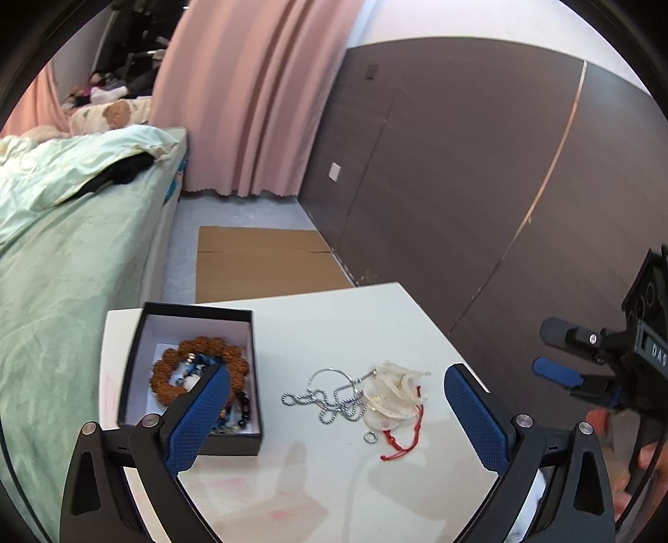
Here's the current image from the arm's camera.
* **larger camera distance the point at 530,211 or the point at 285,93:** point at 285,93
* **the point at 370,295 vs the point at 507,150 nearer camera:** point at 370,295
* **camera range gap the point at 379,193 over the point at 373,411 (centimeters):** 74
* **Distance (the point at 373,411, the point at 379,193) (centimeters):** 92
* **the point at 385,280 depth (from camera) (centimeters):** 99
